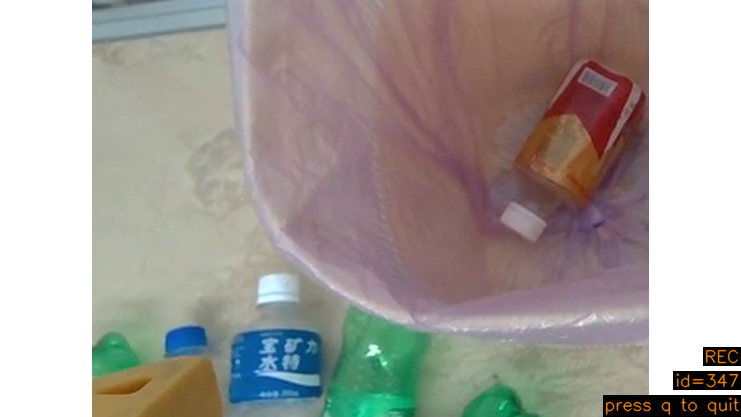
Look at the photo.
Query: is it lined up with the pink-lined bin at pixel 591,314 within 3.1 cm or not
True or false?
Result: False.
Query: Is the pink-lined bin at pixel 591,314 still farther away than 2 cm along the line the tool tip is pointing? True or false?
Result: True.
